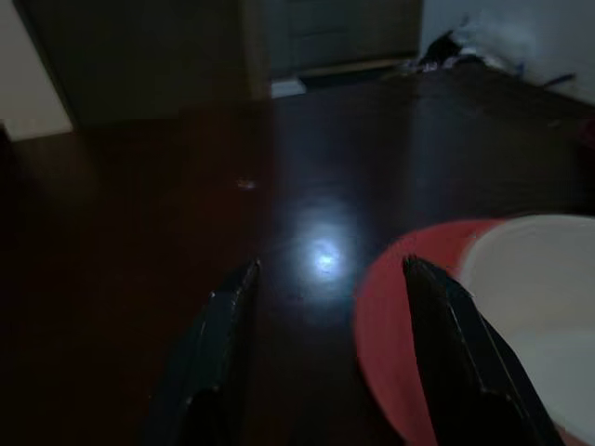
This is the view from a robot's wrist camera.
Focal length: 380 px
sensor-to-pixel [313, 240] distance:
309 millimetres.
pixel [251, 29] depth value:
885 millimetres.
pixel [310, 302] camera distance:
251 millimetres.
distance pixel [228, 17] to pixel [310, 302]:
827 millimetres.
